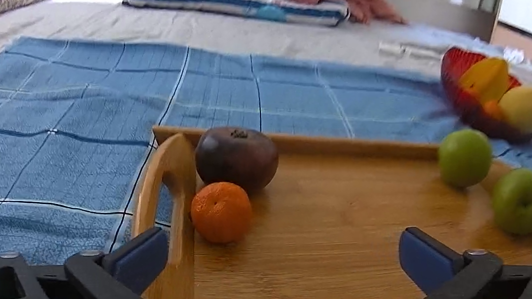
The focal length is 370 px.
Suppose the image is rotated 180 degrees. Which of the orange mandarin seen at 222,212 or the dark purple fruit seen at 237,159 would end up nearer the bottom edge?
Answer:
the dark purple fruit
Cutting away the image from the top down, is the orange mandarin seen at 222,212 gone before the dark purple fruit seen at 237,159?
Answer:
no
